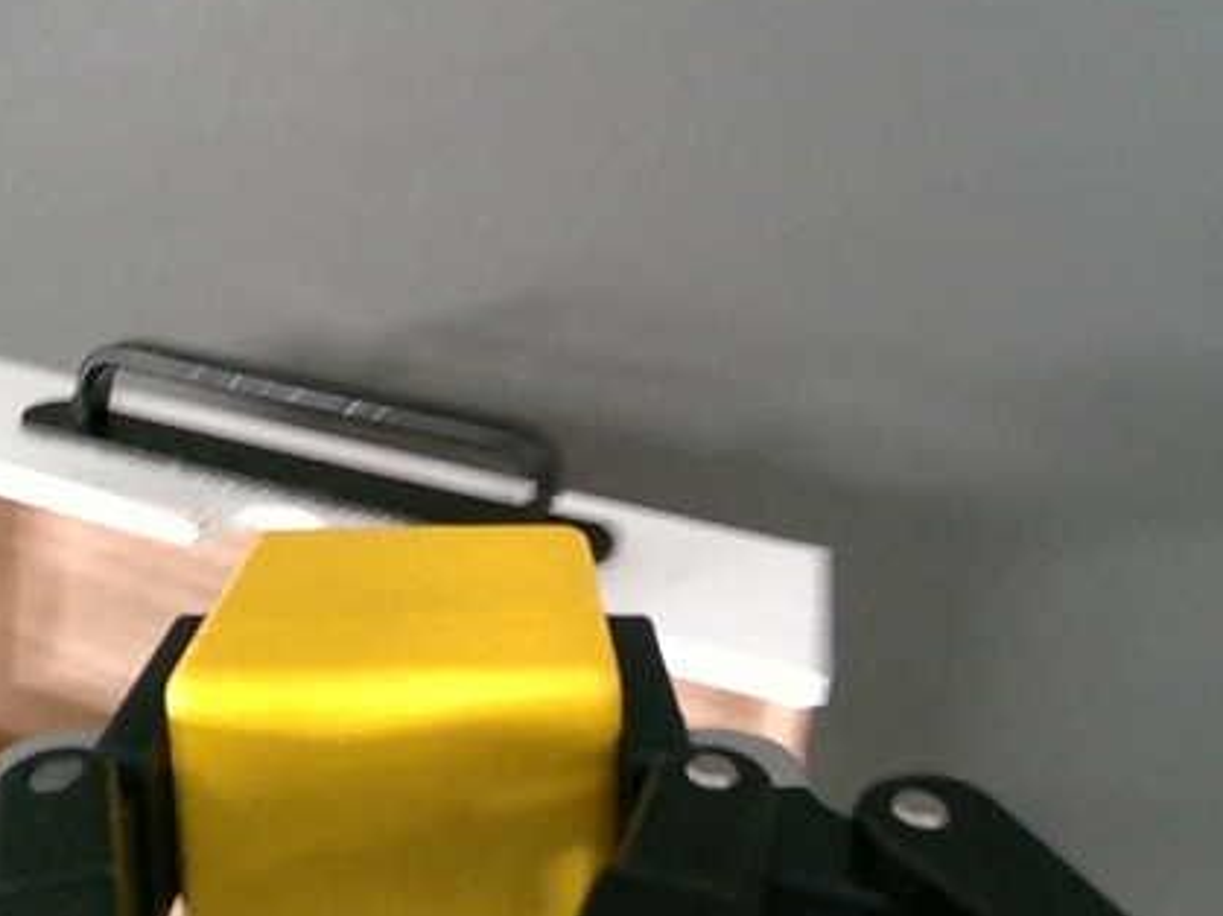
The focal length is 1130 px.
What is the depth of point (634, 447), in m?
0.478
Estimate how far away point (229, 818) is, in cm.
11.7
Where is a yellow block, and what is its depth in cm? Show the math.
Location: (392, 695)
Edge pixels: (174, 762), (615, 753)
Span in pixels = √((615 − 174)² + (762 − 753)²) = 441 px
Physical span ≈ 4.6 cm
Distance from the camera = focal length × physical span / span in pixels = 1130 × 4.6 / 441 = 11.8 cm
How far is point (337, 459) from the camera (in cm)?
36.1
